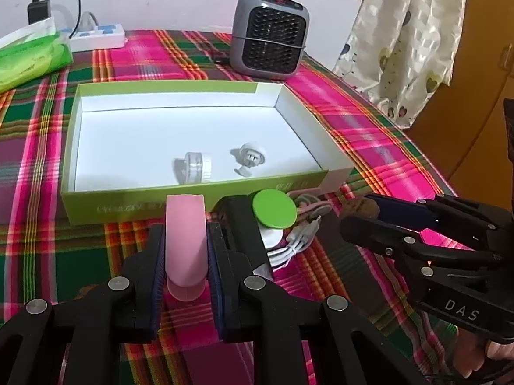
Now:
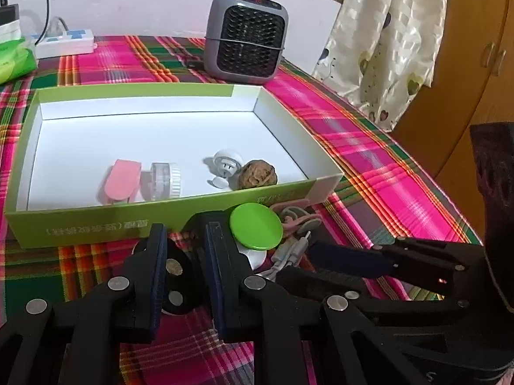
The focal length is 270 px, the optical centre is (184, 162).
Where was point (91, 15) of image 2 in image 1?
[120, 9]
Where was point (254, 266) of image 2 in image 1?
[269, 246]
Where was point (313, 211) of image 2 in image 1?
[325, 199]
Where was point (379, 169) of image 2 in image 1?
[390, 164]
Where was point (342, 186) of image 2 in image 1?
[354, 178]
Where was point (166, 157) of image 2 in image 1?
[198, 147]
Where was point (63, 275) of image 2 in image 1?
[109, 248]
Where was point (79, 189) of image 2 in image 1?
[122, 173]
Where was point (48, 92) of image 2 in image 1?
[87, 86]
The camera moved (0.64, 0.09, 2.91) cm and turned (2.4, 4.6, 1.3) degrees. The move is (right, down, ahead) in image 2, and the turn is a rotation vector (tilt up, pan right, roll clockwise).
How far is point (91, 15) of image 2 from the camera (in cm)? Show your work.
Same point in image 1: (120, 9)
Lens distortion: too large to triangulate
Depth by eye ≈ 48.1 cm
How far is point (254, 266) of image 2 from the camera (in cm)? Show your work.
Same point in image 1: (269, 246)
Lens distortion: too large to triangulate
Depth by eye ≈ 15.6 cm
